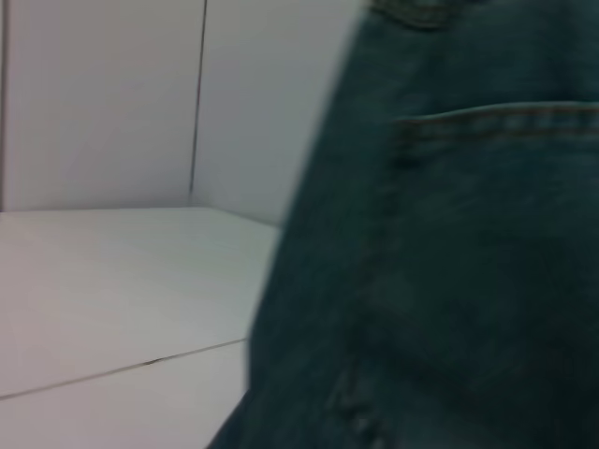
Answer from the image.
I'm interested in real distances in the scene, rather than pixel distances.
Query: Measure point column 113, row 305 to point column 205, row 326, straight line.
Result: Approximately 9.5 centimetres.
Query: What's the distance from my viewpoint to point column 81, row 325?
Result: I'd say 47.7 centimetres.
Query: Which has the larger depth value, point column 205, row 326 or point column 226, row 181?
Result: I think point column 226, row 181.
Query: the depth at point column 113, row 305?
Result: The camera is 53.1 centimetres from point column 113, row 305.
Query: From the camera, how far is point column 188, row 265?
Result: Its depth is about 69.4 centimetres.
